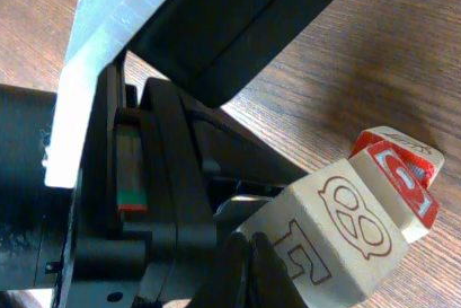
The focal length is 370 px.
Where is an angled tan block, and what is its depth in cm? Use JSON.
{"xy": [328, 226], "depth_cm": 9.0}
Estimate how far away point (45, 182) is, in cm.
9.1
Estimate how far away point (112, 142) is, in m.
0.088
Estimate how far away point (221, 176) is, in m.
0.099
